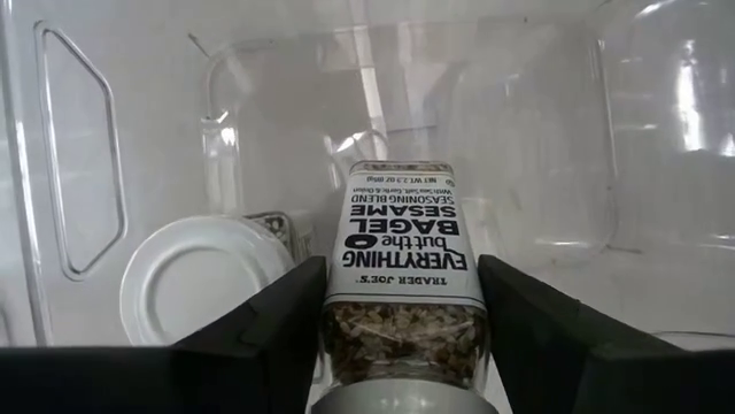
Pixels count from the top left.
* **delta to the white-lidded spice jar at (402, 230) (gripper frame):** left 0.1 cm, then up 1.5 cm, then back 0.2 cm
